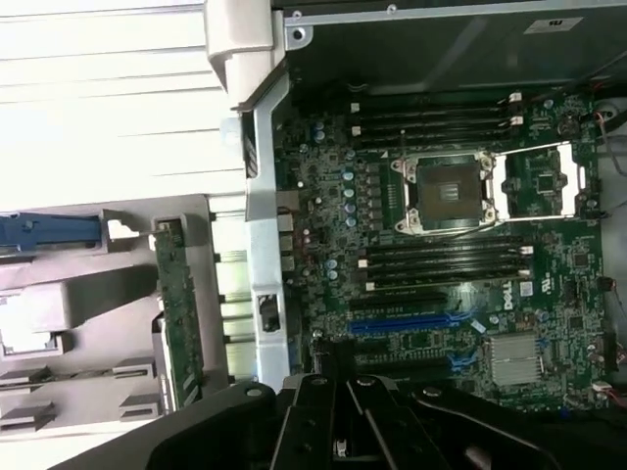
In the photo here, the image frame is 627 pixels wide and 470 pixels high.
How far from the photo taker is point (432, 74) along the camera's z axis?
0.317 meters

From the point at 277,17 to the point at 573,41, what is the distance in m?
0.214

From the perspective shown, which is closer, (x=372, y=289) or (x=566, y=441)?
(x=566, y=441)

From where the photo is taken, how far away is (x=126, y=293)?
0.313 metres

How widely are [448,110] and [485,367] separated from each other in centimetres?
24.1

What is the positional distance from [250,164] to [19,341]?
296mm

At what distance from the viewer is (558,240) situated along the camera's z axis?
355 mm

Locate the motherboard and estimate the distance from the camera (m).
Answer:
(577, 279), 0.356 m

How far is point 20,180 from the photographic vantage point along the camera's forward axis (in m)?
0.368

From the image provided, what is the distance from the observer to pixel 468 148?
0.351 m

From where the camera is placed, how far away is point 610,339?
357mm

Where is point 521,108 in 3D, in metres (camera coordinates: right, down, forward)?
(0.182, -0.115, 0.332)

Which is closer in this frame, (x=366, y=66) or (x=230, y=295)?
(x=366, y=66)

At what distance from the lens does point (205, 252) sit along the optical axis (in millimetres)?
364

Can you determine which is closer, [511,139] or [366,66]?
[366,66]

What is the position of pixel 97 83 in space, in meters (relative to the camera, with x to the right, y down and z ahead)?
(-0.206, -0.150, 0.366)

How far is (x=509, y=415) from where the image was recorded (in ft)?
0.297

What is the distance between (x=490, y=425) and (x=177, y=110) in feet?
1.201
